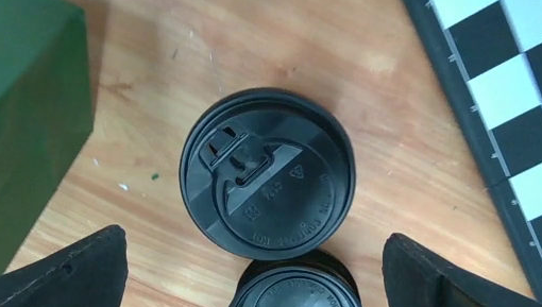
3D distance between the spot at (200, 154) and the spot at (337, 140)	68 millimeters
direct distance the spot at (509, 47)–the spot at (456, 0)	44 millimeters
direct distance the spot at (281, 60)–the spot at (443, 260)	220 millimeters
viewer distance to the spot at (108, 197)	336 millimeters
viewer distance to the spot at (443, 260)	108 millimeters
